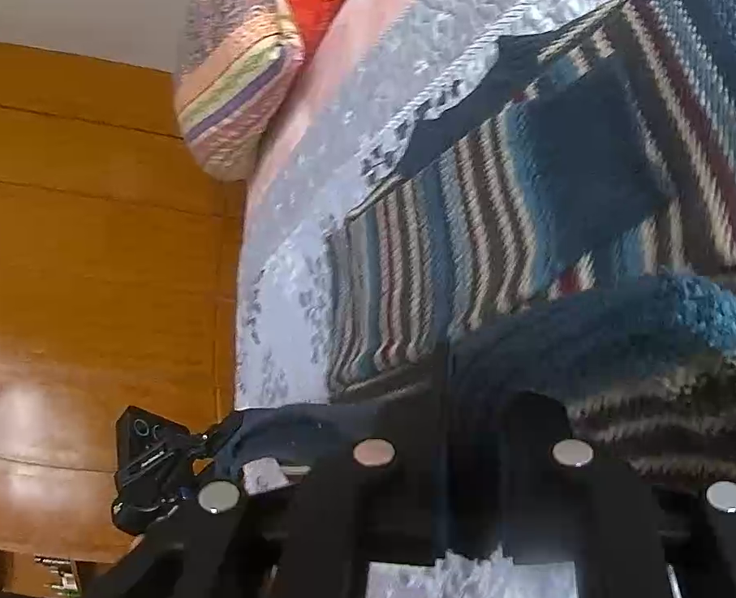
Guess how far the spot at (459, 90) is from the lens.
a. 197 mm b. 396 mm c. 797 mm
b
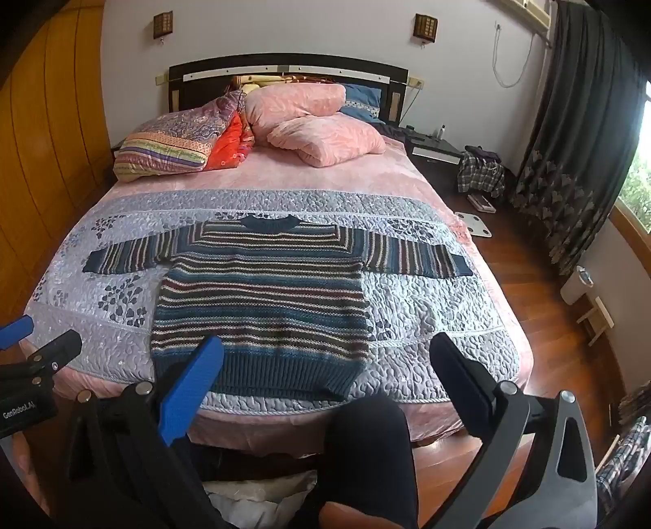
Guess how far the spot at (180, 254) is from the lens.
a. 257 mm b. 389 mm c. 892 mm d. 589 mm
d
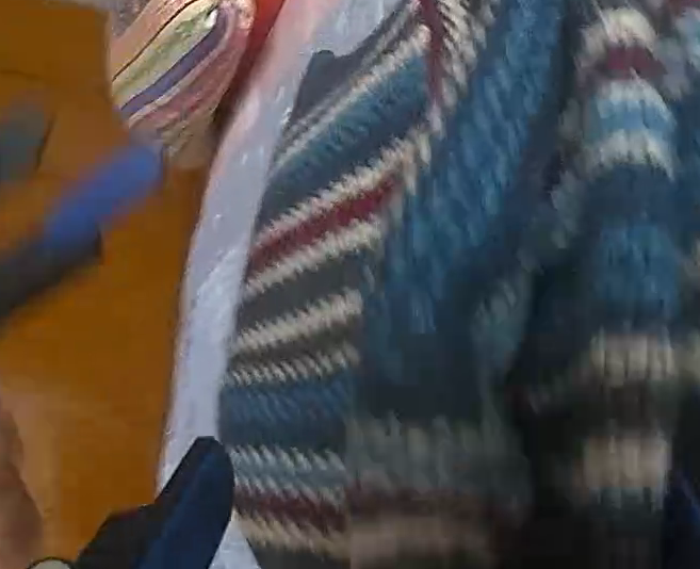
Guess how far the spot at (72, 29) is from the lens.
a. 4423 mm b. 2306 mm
b
